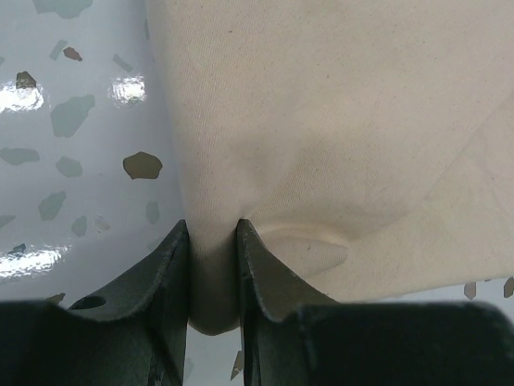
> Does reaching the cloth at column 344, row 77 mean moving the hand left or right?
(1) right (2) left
1
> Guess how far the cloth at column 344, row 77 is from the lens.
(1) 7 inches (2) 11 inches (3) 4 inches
1
